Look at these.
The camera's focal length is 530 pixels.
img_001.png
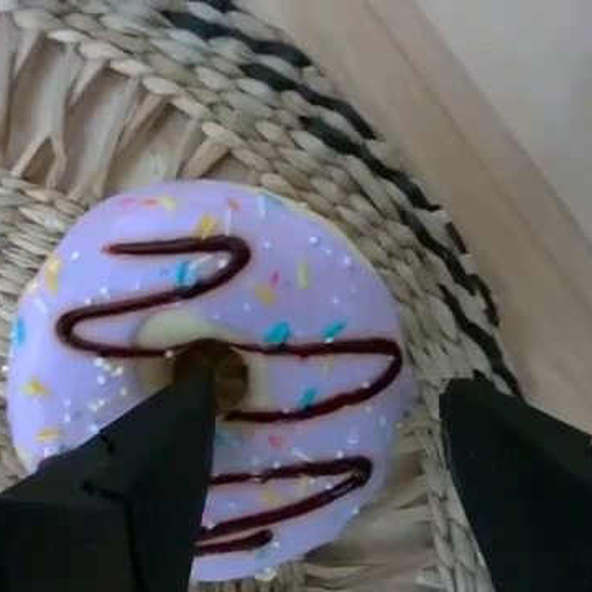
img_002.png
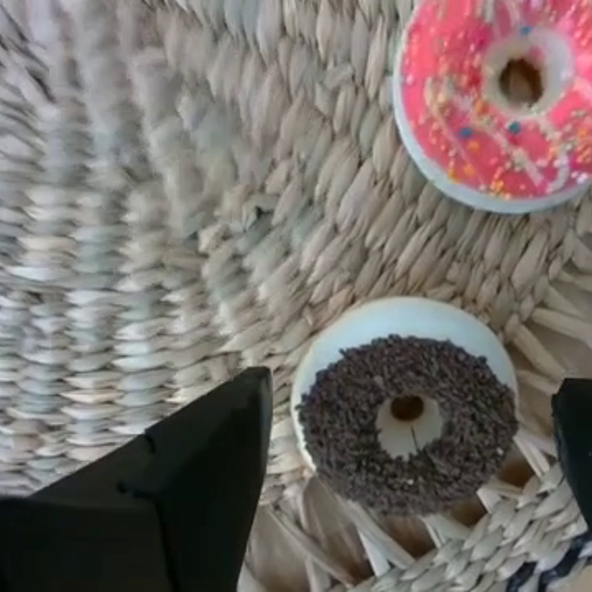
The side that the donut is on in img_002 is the right.
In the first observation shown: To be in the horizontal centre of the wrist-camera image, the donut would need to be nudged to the right.
